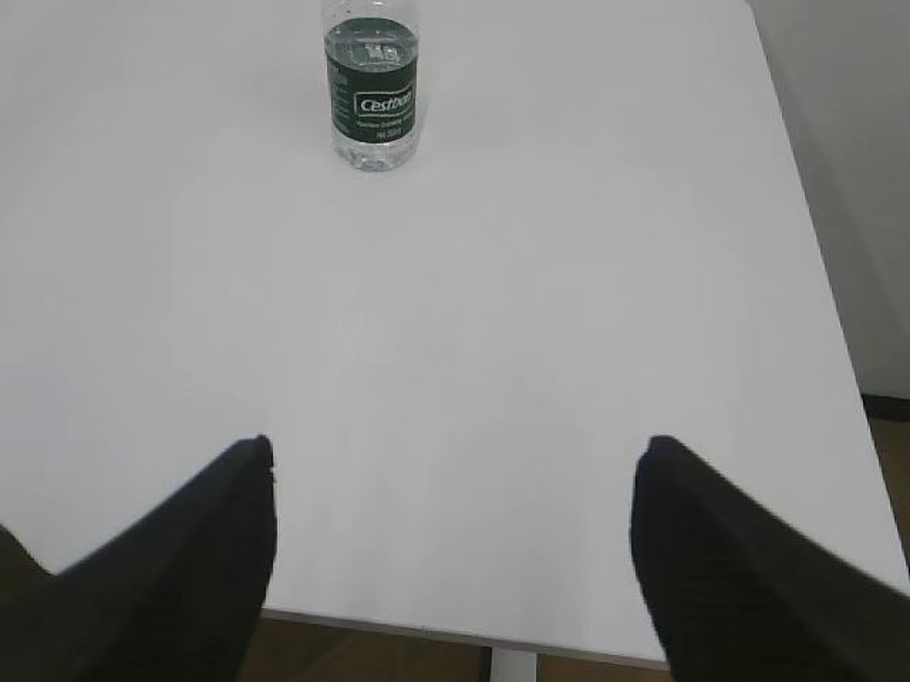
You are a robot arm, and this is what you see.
- Should the arm shift up or down, in the image from its camera, to be aimed at the dark green label? Tell me briefly.
- The gripper should go up.
- Distance from the jaw tips to the dark green label along the approach axis? Tell me briefly.
- About 0.359 m along the axis.
- how far to the bottle from gripper tips in each direction
Tell me briefly.
- The fingertips need to go 0.040 m to the left, 0.053 m up and 0.344 m forward.
- Side offset from my fingertips to the dark green label? Tell me briefly.
- Maybe 0.042 m to the left.
